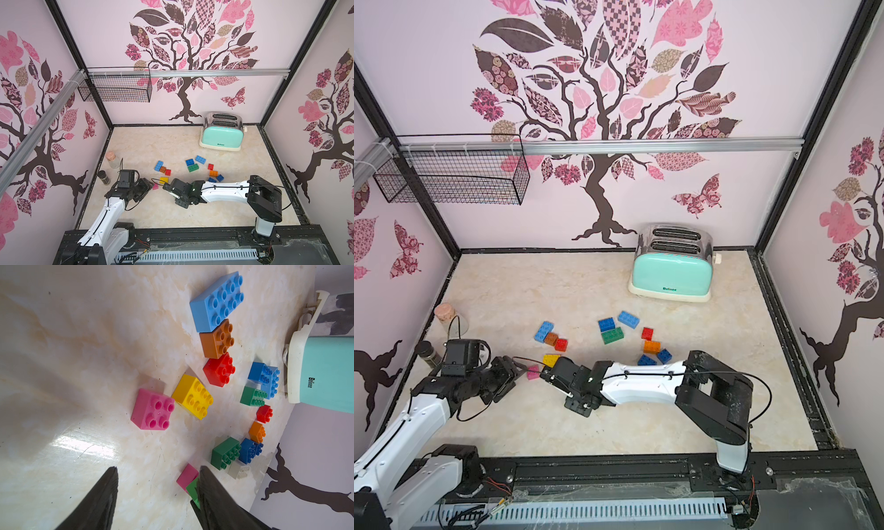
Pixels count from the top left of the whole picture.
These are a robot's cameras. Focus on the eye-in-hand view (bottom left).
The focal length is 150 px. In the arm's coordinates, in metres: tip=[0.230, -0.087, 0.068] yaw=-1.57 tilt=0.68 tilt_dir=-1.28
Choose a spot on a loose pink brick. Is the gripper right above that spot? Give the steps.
Loose pink brick: at (152, 409)
Where the gripper would land: (119, 436)
Offset right in the image ~ 0.024 m
Offset up in the image ~ 0.026 m
Image right, in the arm's axes = (cos(yaw), sin(yaw)) = (cos(-1.57), sin(-1.57)) = (0.001, -1.000)
Image up, in the arm's axes = (-sin(yaw), cos(yaw)) = (1.000, 0.001)
Move = offset right * image right + offset up * image up = 0.024 * (0.001, -1.000) + 0.026 * (1.000, 0.001) = (0.026, -0.024) m
Target = tip + move = (0.230, -0.087) + (0.026, -0.024) = (0.256, -0.111) m
Length of the move = sqrt(0.026**2 + (-0.024)**2) = 0.035 m
Lined up (within 0.02 m)? 0.035 >= 0.02, so no
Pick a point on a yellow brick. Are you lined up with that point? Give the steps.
Yellow brick: at (193, 396)
Where the gripper would land: (119, 436)
Offset right in the image ~ 0.077 m
Offset up in the image ~ 0.027 m
Image right, in the arm's axes = (cos(yaw), sin(yaw)) = (cos(-1.57), sin(-1.57)) = (0.001, -1.000)
Image up, in the arm's axes = (-sin(yaw), cos(yaw)) = (1.000, 0.001)
Move = offset right * image right + offset up * image up = 0.077 * (0.001, -1.000) + 0.027 * (1.000, 0.001) = (0.027, -0.077) m
Target = tip + move = (0.230, -0.087) + (0.027, -0.077) = (0.257, -0.164) m
Length of the move = sqrt(0.027**2 + (-0.077)**2) = 0.082 m
Lined up (within 0.02 m)? 0.082 >= 0.02, so no
